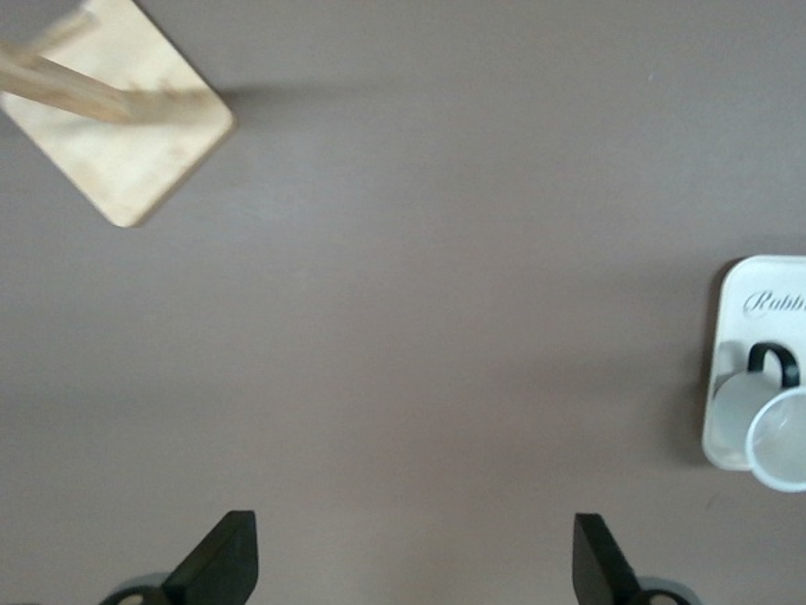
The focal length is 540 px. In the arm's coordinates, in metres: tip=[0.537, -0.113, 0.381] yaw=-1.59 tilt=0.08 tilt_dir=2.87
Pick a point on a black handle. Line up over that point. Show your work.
Black handle: at (791, 375)
Where the gripper would land: (445, 337)
Error right in the image ~ 0.309 m
Error up in the image ~ -0.028 m
Image right, in the arm's axes = (cos(yaw), sin(yaw)) = (cos(-1.59), sin(-1.59)) = (-0.019, -1.000)
Image up, in the arm's axes = (-sin(yaw), cos(yaw)) = (1.000, -0.019)
Move = error right * image right + error up * image up = 0.309 * (-0.019, -1.000) + (-0.028) * (1.000, -0.019) = (-0.034, -0.308) m
Target = tip + move = (0.537, -0.113) + (-0.034, -0.308) = (0.503, -0.421) m
Length of the move = sqrt((-0.034)**2 + (-0.308)**2) = 0.310 m
Lined up before moving (within 0.02 m)? 0.310 >= 0.02, so no
